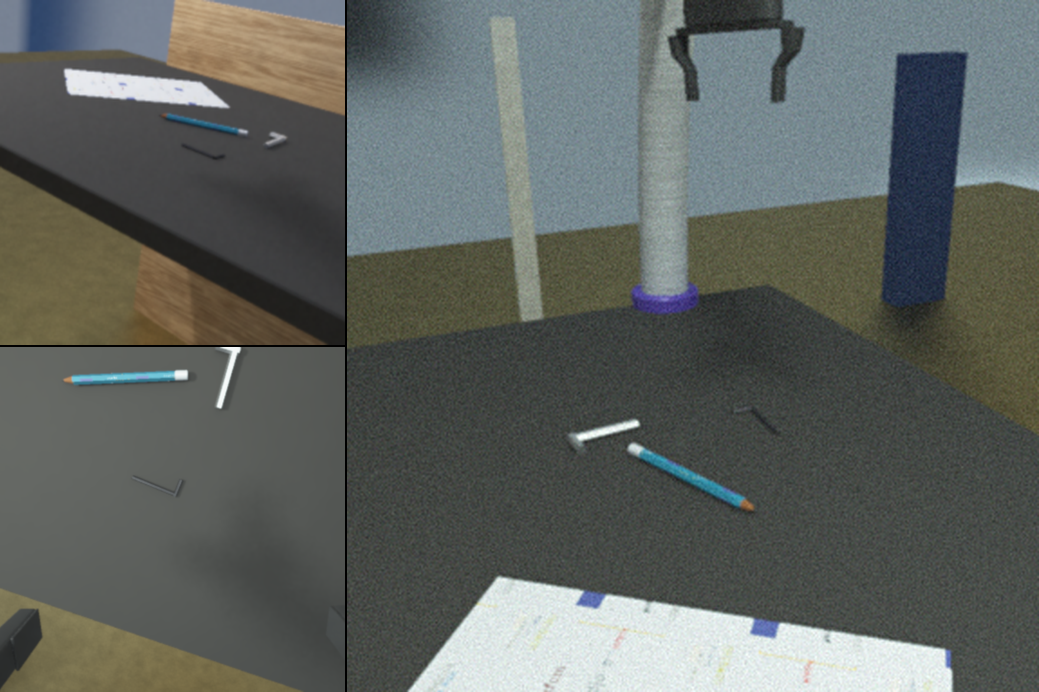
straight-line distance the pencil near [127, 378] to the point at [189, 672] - 141.3 cm
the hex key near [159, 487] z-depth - 37.6 cm
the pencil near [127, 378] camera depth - 34.3 cm
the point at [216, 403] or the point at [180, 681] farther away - the point at [180, 681]
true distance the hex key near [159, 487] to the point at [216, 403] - 11.8 cm
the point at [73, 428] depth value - 37.0 cm
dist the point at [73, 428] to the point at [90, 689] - 149.5 cm
